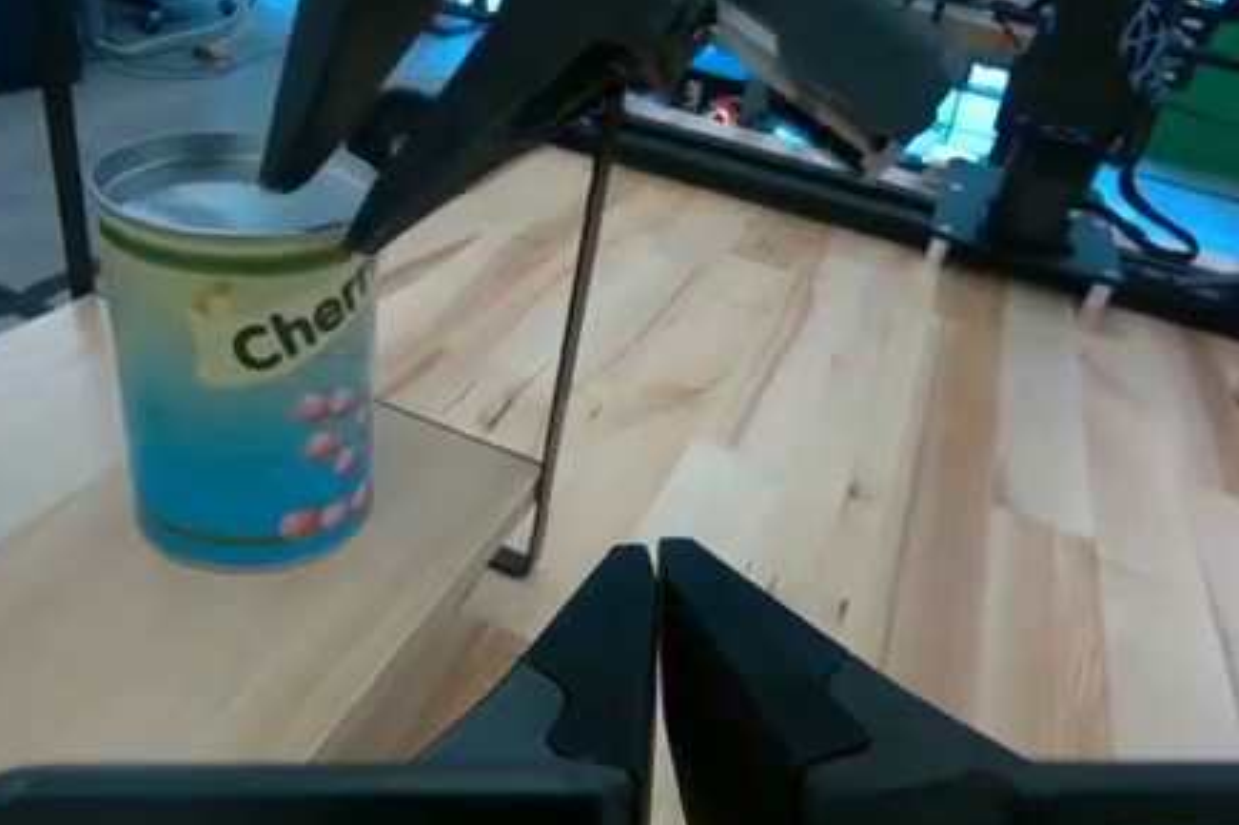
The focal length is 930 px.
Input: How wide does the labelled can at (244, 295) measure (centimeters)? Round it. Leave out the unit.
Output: 6
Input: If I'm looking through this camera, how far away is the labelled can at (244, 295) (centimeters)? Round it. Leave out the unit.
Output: 21
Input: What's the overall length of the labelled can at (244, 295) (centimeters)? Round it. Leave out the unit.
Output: 11
